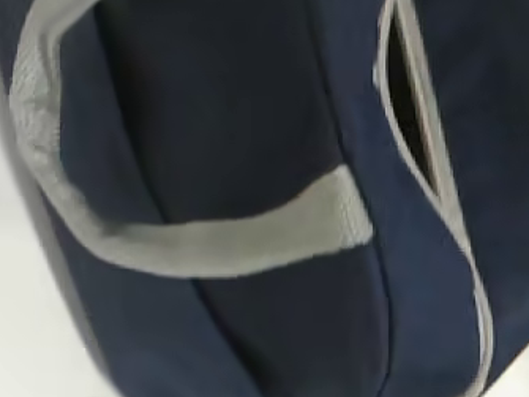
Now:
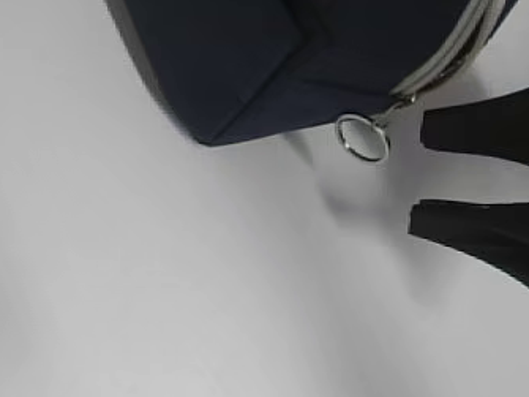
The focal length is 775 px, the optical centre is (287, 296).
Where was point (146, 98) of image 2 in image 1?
[90, 376]
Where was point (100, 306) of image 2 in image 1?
out of view
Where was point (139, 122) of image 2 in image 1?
out of view
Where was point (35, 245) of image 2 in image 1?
out of view
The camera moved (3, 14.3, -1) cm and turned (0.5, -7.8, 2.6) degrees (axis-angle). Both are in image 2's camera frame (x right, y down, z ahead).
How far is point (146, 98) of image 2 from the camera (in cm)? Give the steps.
Same point in image 1: (90, 376)
Lens distortion: small
With the camera's turn undone = (90, 376) rotated by (-0.5, 7.8, -2.6) degrees = (203, 387)
Shift in y = 387 - 98 = 289 px
Pixels from centre = 387 - 296 = 91 px
Depth = (focal length * move down - pixels from centre * move ahead) / shift = (775 * 14.3 - 91 * (-1)) / 289 = (11082.5 - (-91)) / 289 = 11173.5 / 289 = 38.7 cm
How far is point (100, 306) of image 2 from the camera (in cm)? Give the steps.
Same point in image 1: out of view, so can't triangulate
Estimated depth ~ 36.3 cm
